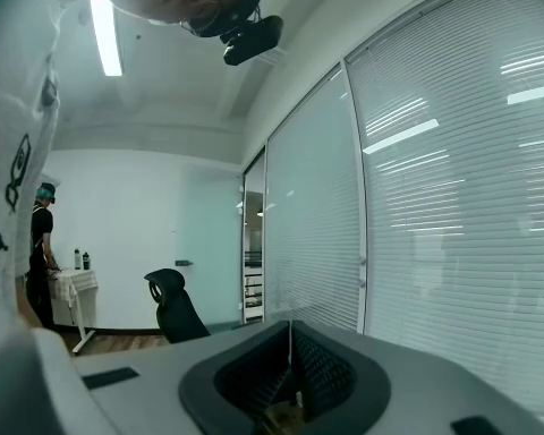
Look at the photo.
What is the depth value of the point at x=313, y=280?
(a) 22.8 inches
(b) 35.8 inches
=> b
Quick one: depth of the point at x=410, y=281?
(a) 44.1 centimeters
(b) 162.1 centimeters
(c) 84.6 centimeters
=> a
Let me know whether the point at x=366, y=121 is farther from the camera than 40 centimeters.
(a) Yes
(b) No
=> a
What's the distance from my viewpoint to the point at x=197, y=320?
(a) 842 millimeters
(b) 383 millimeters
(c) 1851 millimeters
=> a
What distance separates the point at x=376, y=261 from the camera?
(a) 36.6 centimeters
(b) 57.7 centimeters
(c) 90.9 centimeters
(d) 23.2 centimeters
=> b
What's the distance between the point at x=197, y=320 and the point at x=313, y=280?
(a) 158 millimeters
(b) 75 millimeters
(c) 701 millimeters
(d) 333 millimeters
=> c
